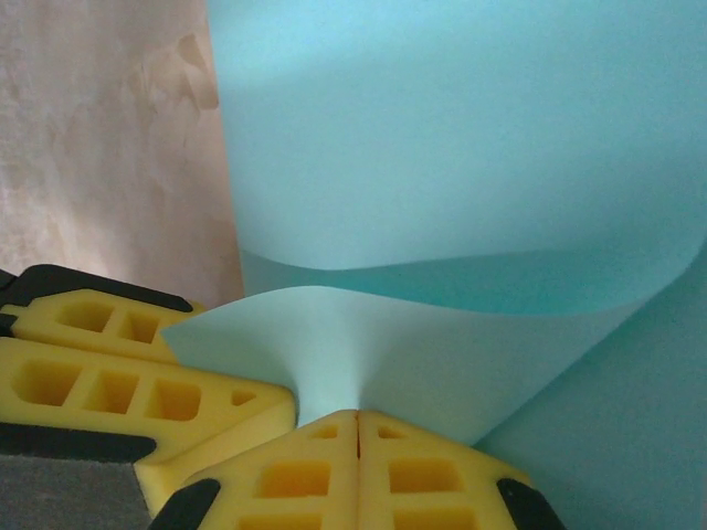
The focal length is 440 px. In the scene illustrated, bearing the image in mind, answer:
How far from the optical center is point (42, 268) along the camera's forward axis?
107 millimetres

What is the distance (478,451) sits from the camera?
7.5cm

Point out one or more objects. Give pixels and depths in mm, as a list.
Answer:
- sheet [464, 144]: 69 mm

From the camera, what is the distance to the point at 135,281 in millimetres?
168

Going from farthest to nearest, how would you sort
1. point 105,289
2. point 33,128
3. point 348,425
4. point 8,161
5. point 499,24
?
point 8,161
point 33,128
point 105,289
point 348,425
point 499,24

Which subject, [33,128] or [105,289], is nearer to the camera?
[105,289]

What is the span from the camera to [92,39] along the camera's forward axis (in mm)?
158

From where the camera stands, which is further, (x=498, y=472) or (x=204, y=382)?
(x=204, y=382)

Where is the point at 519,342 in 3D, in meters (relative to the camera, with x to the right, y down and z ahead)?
(0.025, 0.011, 0.066)

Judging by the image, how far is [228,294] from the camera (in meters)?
0.124

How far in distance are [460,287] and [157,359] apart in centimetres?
7.0

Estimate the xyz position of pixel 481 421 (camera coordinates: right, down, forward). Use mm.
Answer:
(22, 26, 73)

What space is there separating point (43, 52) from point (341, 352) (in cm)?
20.8

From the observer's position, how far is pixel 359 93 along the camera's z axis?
3.18 inches

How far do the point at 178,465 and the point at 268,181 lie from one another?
0.206 feet

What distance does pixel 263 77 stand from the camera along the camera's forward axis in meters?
0.098

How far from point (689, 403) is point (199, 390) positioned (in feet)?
0.287

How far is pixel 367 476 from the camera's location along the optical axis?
65mm
